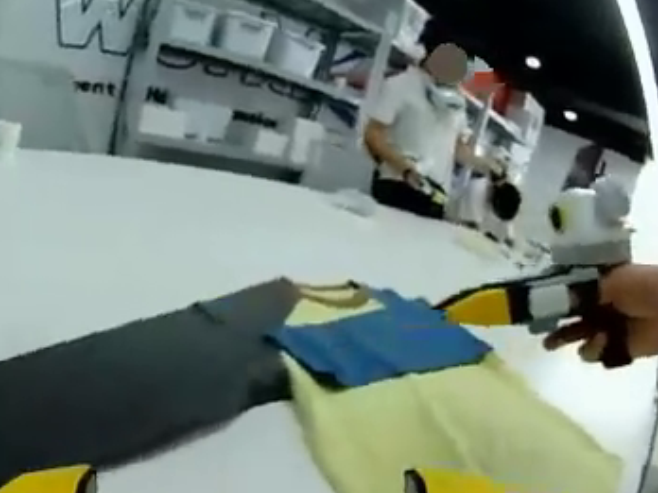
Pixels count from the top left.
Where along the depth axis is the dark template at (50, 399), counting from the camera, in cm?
approximately 18.7 centimeters

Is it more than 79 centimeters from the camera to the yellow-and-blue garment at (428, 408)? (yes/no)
no

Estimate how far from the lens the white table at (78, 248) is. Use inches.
approximately 15.2 inches

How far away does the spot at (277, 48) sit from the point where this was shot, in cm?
approximately 220.5 centimeters

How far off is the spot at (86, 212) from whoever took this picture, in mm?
approximately 494 millimeters

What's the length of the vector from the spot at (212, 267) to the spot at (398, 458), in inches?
approximately 12.1 inches

